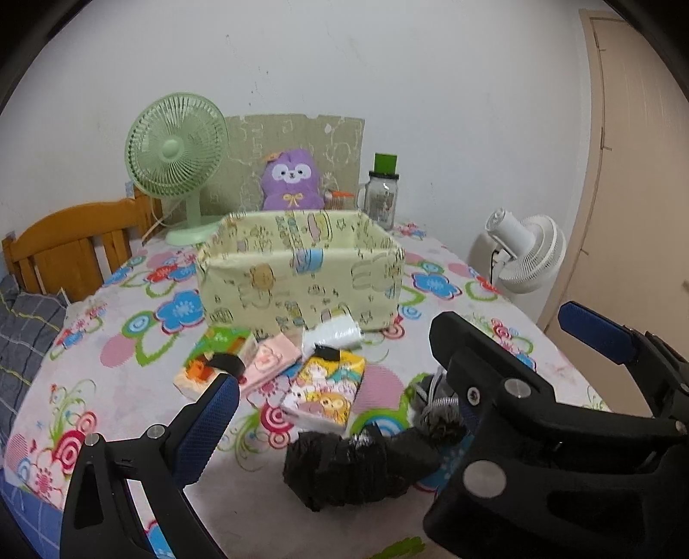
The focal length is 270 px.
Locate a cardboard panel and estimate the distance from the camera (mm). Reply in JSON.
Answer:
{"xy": [296, 142], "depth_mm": 587}

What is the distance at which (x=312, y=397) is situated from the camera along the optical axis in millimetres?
187

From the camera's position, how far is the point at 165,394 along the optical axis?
189 millimetres

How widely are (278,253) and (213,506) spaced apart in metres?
0.203

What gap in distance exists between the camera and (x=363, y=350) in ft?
0.873

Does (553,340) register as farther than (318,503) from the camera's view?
Yes

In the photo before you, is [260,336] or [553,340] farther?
[553,340]

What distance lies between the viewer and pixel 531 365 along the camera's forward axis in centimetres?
25.3

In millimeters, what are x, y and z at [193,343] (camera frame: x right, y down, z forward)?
(-167, 47, 250)

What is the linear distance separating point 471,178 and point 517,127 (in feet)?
1.008

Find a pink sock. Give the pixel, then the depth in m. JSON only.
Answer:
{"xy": [268, 359], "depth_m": 0.225}

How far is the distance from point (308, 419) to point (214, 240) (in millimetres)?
202

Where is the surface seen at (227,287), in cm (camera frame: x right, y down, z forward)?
(-10.5, -1.1, 21.5)

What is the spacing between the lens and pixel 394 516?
0.129m

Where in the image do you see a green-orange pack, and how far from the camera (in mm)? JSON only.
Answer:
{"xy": [210, 359], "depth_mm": 193}

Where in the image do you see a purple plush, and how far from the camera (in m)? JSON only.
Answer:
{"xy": [292, 181], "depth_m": 0.542}

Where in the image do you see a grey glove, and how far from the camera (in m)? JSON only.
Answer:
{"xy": [435, 406], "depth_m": 0.171}

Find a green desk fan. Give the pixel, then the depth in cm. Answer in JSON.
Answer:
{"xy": [176, 164], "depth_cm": 36.1}

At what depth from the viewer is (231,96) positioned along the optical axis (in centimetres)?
47.2

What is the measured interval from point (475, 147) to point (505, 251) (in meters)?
0.349

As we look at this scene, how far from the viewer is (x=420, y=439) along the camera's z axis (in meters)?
0.151

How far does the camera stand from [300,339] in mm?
248

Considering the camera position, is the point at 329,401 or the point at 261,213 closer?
the point at 329,401
